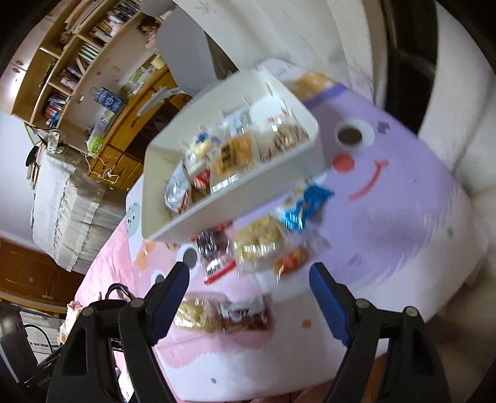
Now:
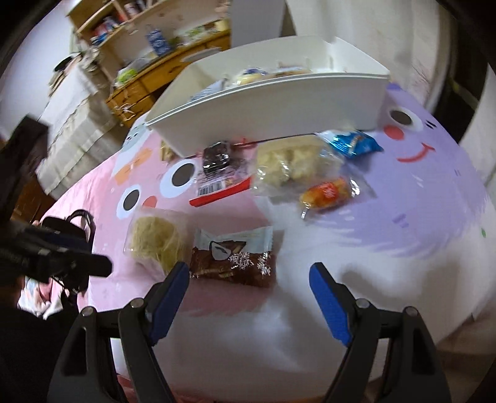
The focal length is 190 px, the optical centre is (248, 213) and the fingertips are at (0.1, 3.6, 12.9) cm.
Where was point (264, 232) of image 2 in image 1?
[257, 300]
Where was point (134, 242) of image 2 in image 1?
[180, 320]
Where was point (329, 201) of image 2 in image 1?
[292, 267]
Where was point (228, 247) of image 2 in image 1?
[239, 313]
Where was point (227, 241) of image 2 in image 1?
[237, 310]
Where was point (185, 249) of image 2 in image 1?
[215, 318]
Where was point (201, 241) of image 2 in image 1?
[222, 311]
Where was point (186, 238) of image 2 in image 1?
[212, 311]
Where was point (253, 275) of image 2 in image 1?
[259, 324]
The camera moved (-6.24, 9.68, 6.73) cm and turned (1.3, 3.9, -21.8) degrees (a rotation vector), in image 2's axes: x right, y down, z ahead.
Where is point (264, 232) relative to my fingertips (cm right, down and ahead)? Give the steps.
Same point in image 1: (257, 300)
Lens distortion: too large to triangulate
Depth by eye ≈ 16.7 cm
Right of the camera = (x - centre x) * depth / focal length = (264 - 248) * 16.7 / 190 = 1.4 cm
Down from the camera = (y - centre y) * depth / focal length = (232 - 213) * 16.7 / 190 = 1.7 cm
Offset = (right, down, depth) - fingertips = (1.4, 1.7, 16.7) - (0.1, 3.6, 12.9) = (1.3, -1.9, 3.8) cm
Between the fingers? no
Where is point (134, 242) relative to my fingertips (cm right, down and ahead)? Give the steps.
Same point in image 1: (180, 320)
Lens distortion: too large to triangulate
Depth by eye ≈ 19.4 cm
Right of the camera ≈ -13.6 cm
Down from the camera ≈ 3.5 cm
Offset = (right, down, depth) - fingertips = (-13.6, 3.5, 19.4) - (0.1, 3.6, 12.9) = (-13.7, -0.1, 6.5) cm
Between the fingers? no
